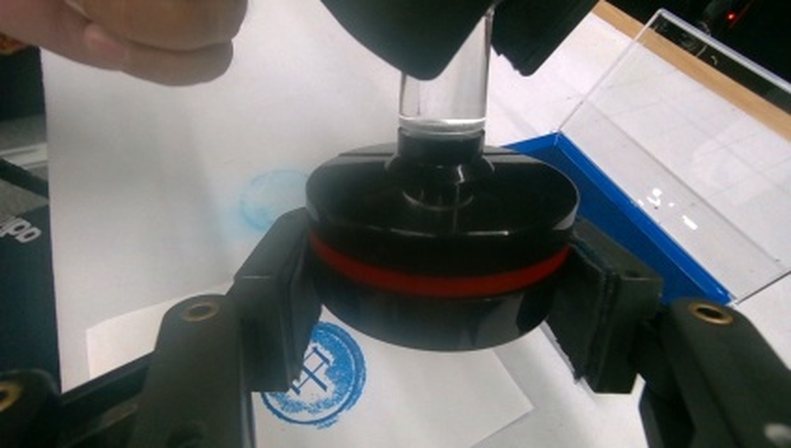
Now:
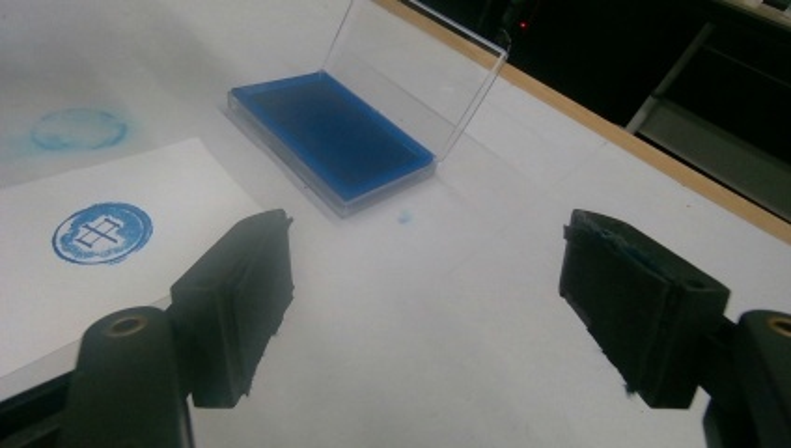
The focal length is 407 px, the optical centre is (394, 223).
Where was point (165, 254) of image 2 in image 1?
[381, 421]
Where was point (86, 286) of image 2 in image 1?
out of view
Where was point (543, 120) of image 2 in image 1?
out of view
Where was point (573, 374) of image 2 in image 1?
out of view
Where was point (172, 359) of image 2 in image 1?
on the gripper
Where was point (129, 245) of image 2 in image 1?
[340, 397]
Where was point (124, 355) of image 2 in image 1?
on the gripper
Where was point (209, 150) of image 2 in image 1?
hidden
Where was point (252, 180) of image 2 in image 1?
hidden
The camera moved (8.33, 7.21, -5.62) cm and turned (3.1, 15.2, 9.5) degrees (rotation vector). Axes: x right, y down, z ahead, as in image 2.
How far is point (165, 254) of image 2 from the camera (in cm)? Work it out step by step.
Same point in image 1: (381, 421)
Lens distortion: small
Corrected for the turn = (381, 421) rotated by (-3.1, -15.2, -9.5) degrees = (306, 465)
Disparity in y = 465 - 254 = 211 px
Pixels from centre = 465 - 223 = 242 px
Depth = (focal length × move down - pixels from centre × move ahead) / disparity = (407 × 7.21 - 242 × (-5.62)) / 211 = (2934.47 - (-1360.04)) / 211 = 4294.51 / 211 = 20.4 cm
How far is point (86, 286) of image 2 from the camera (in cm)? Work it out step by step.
Same point in image 1: out of view, so can't triangulate
Estimated depth ≈ 18.3 cm
